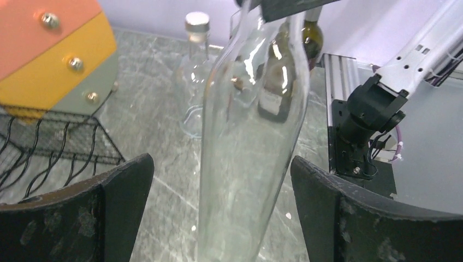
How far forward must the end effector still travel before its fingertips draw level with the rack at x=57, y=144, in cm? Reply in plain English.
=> Only counting the approach direction, the rack at x=57, y=144 is forward of the fingertip plane by 18.1cm.
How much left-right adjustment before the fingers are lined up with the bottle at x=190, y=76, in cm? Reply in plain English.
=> The off-center distance of the bottle at x=190, y=76 from the gripper centerline is 6.0cm left.
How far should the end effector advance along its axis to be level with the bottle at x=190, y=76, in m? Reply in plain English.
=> Projected onto the approach axis, the distance from the fingertips to the bottle at x=190, y=76 comes to 0.222m.
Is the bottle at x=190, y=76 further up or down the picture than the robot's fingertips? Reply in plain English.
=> In the picture, the bottle at x=190, y=76 appears further up.
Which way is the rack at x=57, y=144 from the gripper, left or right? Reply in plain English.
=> Aligning the TCP with the rack at x=57, y=144 requires a shift to the left.
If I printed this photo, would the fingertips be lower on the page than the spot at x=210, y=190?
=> No.
